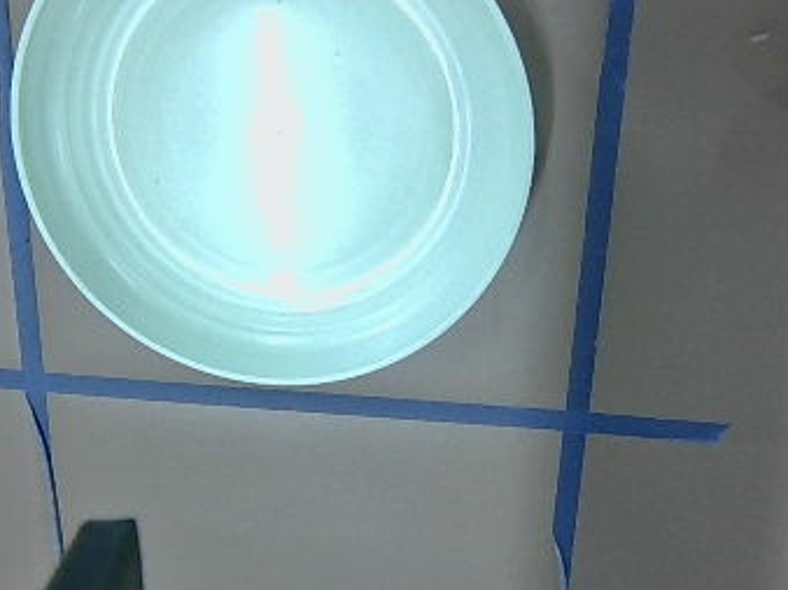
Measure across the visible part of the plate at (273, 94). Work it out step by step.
True span ≈ 19.6 cm
Edge pixels: (12, 124), (532, 124)
Span in the image = 532 - 12 = 520 px
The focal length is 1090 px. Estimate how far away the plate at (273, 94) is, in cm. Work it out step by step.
Depth = focal length * true span / span in the image = 1090 * 19.6 / 520 = 41.1 cm
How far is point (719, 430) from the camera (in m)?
0.46
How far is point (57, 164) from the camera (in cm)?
42.5
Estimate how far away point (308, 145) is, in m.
0.42
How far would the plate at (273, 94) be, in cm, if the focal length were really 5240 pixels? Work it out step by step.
Depth = focal length * true span / span in the image = 5240 * 19.6 / 520 = 197.5 cm
